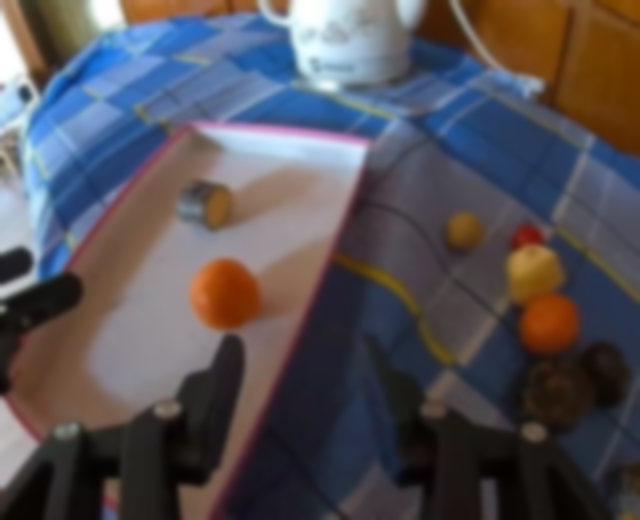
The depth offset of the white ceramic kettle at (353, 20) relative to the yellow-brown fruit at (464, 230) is 8cm.
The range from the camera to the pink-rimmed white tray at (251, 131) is 30cm.
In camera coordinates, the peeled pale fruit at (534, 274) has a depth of 18cm.
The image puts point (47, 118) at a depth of 49cm.
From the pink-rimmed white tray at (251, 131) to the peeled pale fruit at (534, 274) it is 26cm.
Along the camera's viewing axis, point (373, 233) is 23cm out.
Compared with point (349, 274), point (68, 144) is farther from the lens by 18cm.
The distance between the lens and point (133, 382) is 19cm.
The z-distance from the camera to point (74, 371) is 19cm.
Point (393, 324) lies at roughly 19cm from the camera.
